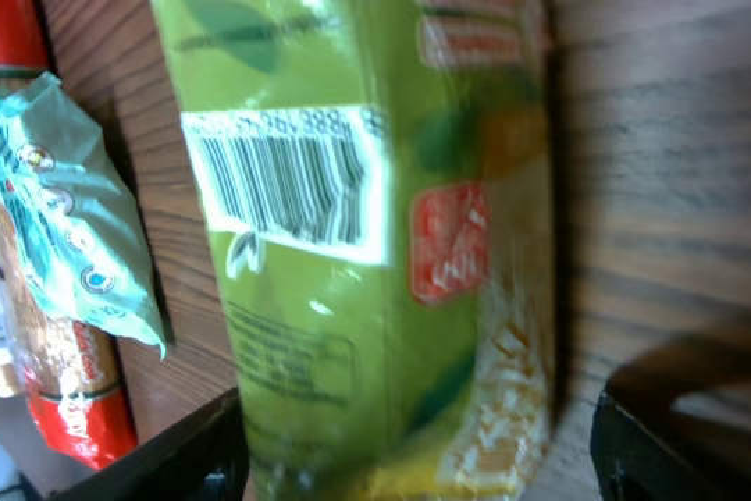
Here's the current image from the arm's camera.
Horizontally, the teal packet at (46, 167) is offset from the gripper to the left.
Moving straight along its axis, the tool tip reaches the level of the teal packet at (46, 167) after 10.2cm.
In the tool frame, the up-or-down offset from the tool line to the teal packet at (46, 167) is 2.7cm up.
